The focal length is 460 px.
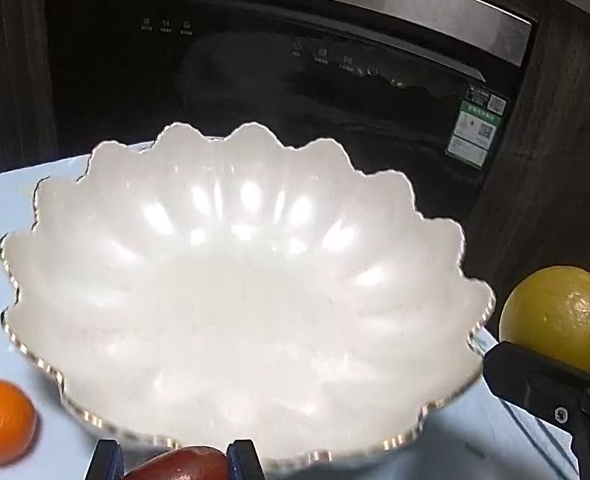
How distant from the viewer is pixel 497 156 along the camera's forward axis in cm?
46.0

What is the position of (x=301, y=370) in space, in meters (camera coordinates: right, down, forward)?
(0.005, 0.076, 0.263)

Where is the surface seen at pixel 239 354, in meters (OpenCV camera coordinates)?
(-0.032, 0.068, 0.262)

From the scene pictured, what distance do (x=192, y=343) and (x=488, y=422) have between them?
0.20m

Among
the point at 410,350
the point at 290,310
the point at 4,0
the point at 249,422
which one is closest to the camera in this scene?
the point at 249,422

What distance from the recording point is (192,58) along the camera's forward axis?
0.52 m

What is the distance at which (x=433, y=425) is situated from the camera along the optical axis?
0.840 feet

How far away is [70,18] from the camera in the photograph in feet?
1.72

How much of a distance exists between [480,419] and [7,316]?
283 millimetres

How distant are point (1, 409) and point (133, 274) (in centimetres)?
13.9

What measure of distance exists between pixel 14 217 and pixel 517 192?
50.4cm

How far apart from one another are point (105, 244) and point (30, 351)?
0.13 metres

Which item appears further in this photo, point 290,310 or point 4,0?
point 4,0

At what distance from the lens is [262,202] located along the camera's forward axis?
363 mm

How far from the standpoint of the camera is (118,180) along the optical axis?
31.7cm

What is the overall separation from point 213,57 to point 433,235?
34.4 centimetres

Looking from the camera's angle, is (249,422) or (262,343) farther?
(262,343)

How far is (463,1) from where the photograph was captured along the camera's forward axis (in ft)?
1.26

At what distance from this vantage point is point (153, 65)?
1.772 ft

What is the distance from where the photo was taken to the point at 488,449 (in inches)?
9.80

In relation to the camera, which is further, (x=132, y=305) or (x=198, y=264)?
(x=198, y=264)

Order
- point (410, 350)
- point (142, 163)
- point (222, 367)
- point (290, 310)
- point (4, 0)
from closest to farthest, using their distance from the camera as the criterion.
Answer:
point (222, 367), point (410, 350), point (290, 310), point (142, 163), point (4, 0)

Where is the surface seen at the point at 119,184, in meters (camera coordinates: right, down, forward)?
(-0.125, -0.044, 0.316)
